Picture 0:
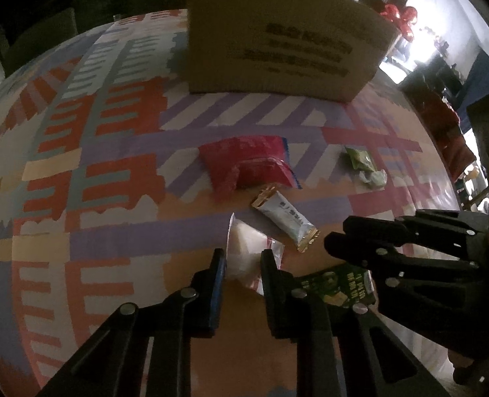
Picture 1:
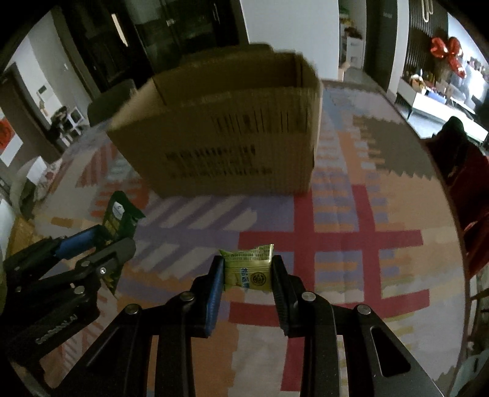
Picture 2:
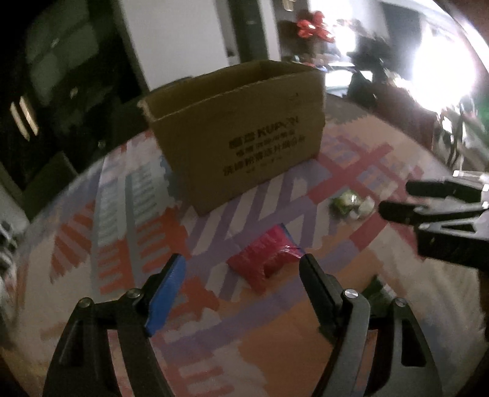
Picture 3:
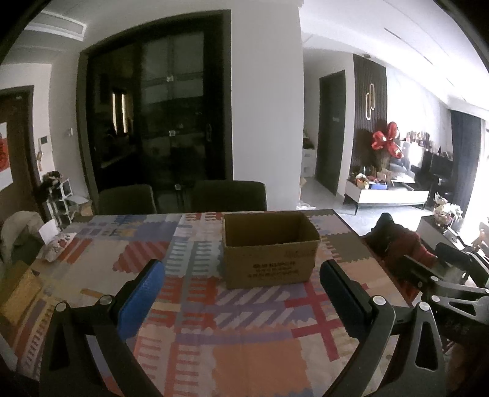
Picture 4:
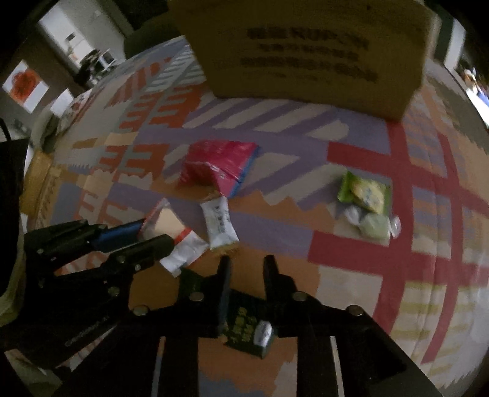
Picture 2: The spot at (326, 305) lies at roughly 7.1cm from the camera.
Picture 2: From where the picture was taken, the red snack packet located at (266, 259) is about 17.9cm away.
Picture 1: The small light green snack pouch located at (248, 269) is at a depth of 11.1cm.
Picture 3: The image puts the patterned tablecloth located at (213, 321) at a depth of 38.0cm.
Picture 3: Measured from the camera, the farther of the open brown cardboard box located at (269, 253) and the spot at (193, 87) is the spot at (193, 87).
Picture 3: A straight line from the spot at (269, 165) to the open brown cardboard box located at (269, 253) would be 126.4cm long.
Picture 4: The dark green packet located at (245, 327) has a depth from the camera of 11.8cm.
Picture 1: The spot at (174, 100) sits 26.6cm from the camera.
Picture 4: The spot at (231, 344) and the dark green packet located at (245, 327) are 1.9cm apart.
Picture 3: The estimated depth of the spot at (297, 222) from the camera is 55.5cm.
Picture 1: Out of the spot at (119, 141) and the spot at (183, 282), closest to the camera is the spot at (119, 141).
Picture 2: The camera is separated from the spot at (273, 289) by 18.6cm.
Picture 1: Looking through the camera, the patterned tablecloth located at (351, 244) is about 20.3cm away.
